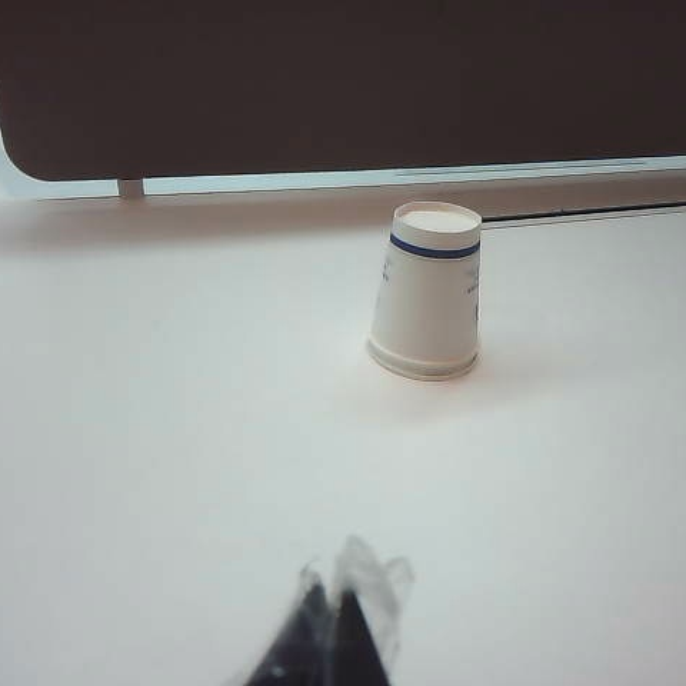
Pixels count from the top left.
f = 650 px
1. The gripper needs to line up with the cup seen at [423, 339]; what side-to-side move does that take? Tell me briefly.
Should be 0.026 m right.
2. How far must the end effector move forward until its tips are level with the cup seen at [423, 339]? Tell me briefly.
Approximately 0.291 m.
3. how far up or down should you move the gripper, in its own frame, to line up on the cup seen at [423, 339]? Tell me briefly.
Move 0.113 m down.
